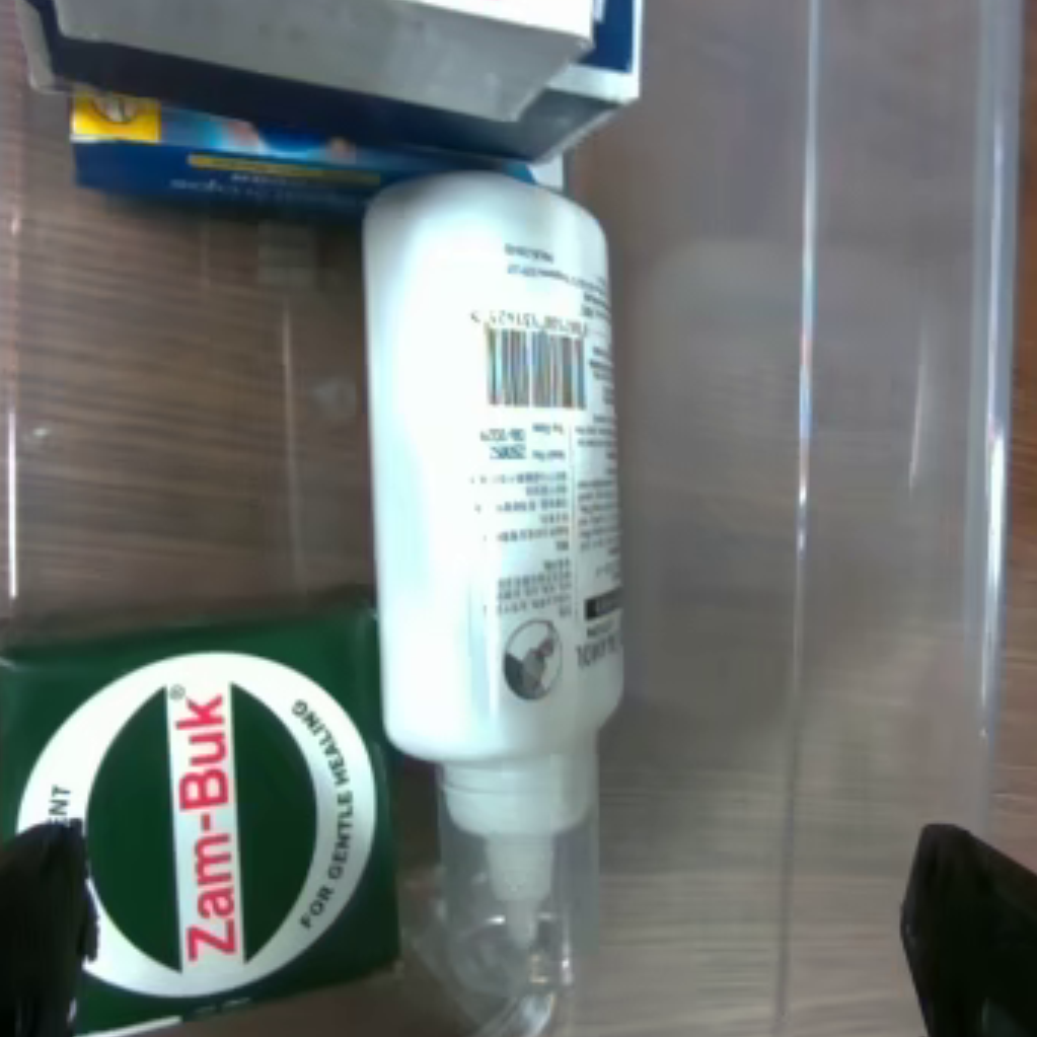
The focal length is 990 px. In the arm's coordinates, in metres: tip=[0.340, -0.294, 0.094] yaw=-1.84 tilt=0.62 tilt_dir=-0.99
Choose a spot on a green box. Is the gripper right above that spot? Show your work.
Green box: pixel (187, 734)
Going straight down, the gripper lands at: (314, 731)
Error right in the image ≈ -0.019 m
Error up in the image ≈ 0.001 m
Image right, in the arm's axes = (cos(yaw), sin(yaw)) = (cos(-1.84), sin(-1.84)) = (-0.266, -0.964)
Image up, in the arm's axes = (-sin(yaw), cos(yaw)) = (0.964, -0.266)
Move = error right * image right + error up * image up = -0.019 * (-0.266, -0.964) + 0.001 * (0.964, -0.266) = (0.006, 0.018) m
Goal = tip + move = (0.340, -0.294) + (0.006, 0.018) = (0.346, -0.276) m
Distance to move = sqrt(0.006^2 + 0.018^2) = 0.019 m
Lined up (within 0.02 m)? 0.019 < 0.02, so yes
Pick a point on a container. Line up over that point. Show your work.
Container: pixel (92, 351)
Going straight down, the gripper lands at: (314, 731)
Error right in the image ≈ -0.032 m
Error up in the image ≈ 0.064 m
Image right, in the arm's axes = (cos(yaw), sin(yaw)) = (cos(-1.84), sin(-1.84)) = (-0.266, -0.964)
Image up, in the arm's axes = (-sin(yaw), cos(yaw)) = (0.964, -0.266)
Move = error right * image right + error up * image up = -0.032 * (-0.266, -0.964) + 0.064 * (0.964, -0.266) = (0.070, 0.014) m
Goal = tip + move = (0.340, -0.294) + (0.070, 0.014) = (0.410, -0.280) m
Distance to move = sqrt(0.070^2 + 0.014^2) = 0.071 m
Lined up to begin with (within 0.02 m)? 0.071 >= 0.02, so no
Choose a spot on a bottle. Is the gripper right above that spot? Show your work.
Bottle: pixel (497, 548)
Going straight down, the gripper lands at: (314, 731)
Error right in the image ≈ 0.025 m
Error up in the image ≈ 0.030 m
Image right, in the arm's axes = (cos(yaw), sin(yaw)) = (cos(-1.84), sin(-1.84)) = (-0.266, -0.964)
Image up, in the arm's axes = (-sin(yaw), cos(yaw)) = (0.964, -0.266)
Move = error right * image right + error up * image up = 0.025 * (-0.266, -0.964) + 0.030 * (0.964, -0.266) = (0.022, -0.032) m
Goal = tip + move = (0.340, -0.294) + (0.022, -0.032) = (0.362, -0.326) m
Distance to move = sqrt(0.022^2 + (-0.032)^2) = 0.039 m
Lined up (within 0.02 m)? 0.039 >= 0.02, so no
